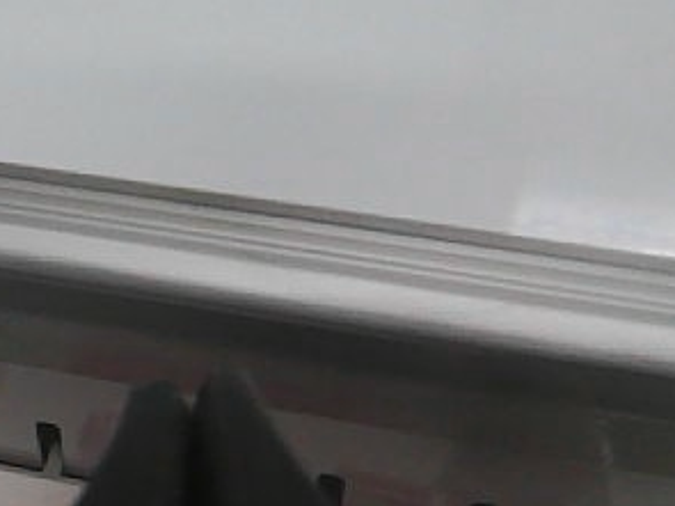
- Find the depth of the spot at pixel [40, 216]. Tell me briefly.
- The camera sees the spot at pixel [40, 216] at a depth of 21.3 centimetres.
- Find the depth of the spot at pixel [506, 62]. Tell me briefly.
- The camera sees the spot at pixel [506, 62] at a depth of 20.7 centimetres.
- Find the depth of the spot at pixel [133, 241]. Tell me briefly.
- The camera sees the spot at pixel [133, 241] at a depth of 21.4 centimetres.
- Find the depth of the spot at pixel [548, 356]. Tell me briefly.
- The camera sees the spot at pixel [548, 356] at a depth of 21.1 centimetres.
